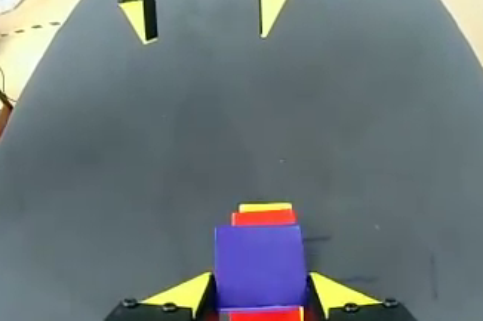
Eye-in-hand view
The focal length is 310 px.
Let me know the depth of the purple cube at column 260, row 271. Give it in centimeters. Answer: About 9.6 cm.
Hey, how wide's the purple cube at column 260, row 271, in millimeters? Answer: That'd be about 29 mm.
